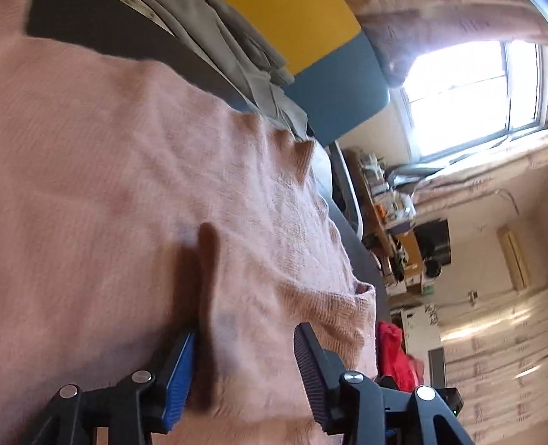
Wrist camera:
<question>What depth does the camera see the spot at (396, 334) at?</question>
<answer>That's 59.3 centimetres.</answer>
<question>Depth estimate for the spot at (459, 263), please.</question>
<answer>Around 242.6 centimetres.</answer>
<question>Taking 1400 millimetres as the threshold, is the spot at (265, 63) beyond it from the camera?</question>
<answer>no</answer>
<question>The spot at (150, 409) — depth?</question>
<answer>Depth: 5.7 centimetres.</answer>
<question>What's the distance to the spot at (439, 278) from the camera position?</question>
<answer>About 250.1 centimetres.</answer>
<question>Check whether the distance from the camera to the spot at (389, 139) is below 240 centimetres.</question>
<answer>yes</answer>
